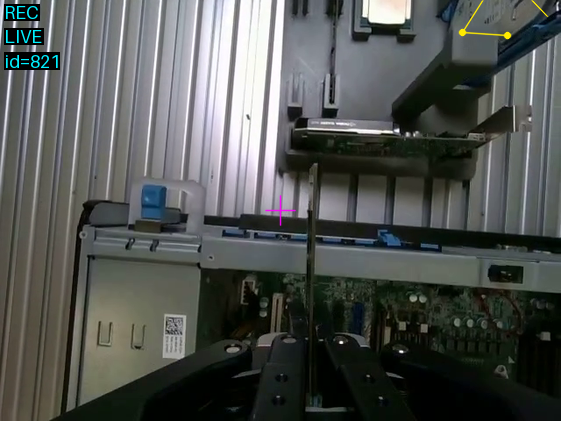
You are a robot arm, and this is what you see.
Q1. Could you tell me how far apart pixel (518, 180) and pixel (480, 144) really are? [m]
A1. 0.115 metres

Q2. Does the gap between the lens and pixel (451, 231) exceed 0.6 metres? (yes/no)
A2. no

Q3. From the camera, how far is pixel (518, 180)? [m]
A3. 0.361 metres

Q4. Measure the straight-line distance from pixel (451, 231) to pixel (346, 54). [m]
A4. 0.212 metres

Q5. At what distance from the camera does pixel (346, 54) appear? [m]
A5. 0.360 metres

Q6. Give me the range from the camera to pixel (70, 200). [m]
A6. 0.365 metres

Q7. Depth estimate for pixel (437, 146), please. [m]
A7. 0.297 metres

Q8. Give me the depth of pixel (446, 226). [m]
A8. 0.360 metres

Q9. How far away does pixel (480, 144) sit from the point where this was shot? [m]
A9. 0.286 metres

